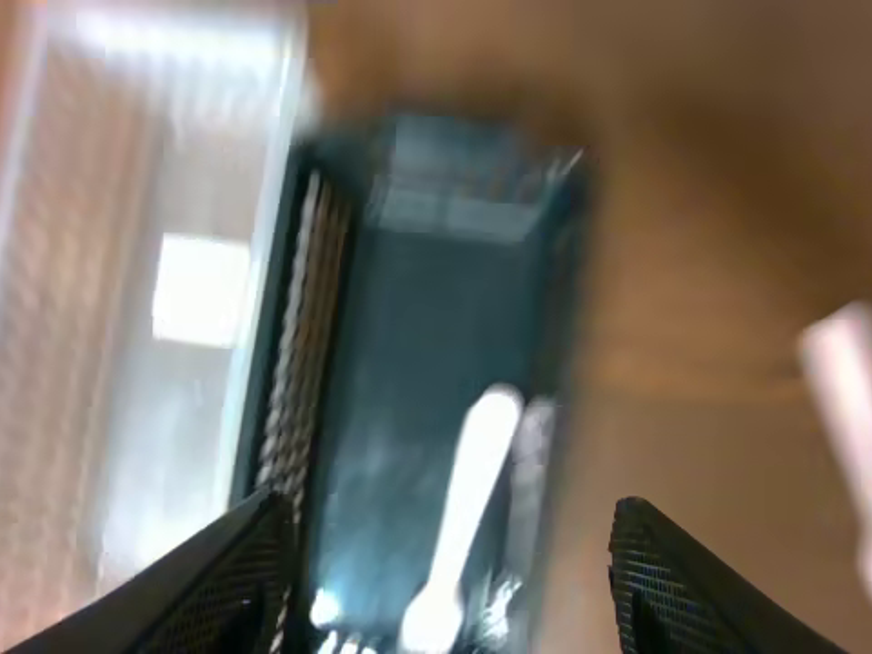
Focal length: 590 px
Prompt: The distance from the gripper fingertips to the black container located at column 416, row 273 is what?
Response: 242 millimetres.

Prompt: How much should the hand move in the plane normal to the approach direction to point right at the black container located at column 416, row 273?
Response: Left: 19 millimetres, down: 39 millimetres.

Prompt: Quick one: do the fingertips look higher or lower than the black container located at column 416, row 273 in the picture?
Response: Lower.

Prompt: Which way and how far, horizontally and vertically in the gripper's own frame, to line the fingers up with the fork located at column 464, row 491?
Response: Right: 7 millimetres, down: 144 millimetres.

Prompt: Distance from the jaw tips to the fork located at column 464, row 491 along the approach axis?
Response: 182 millimetres.

